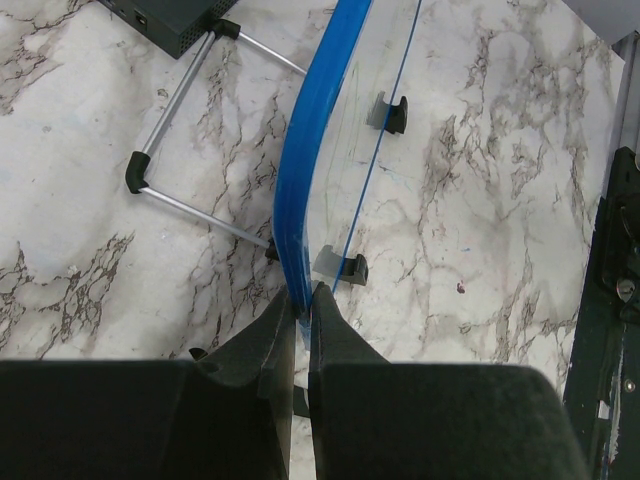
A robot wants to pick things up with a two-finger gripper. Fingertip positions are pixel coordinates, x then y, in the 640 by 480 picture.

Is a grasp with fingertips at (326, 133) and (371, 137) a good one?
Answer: No

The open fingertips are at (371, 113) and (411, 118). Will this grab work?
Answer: Yes

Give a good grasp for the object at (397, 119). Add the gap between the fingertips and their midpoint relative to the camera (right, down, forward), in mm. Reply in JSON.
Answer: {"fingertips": [[375, 120], [408, 120]], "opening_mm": 35, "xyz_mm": [60, -107, 337]}

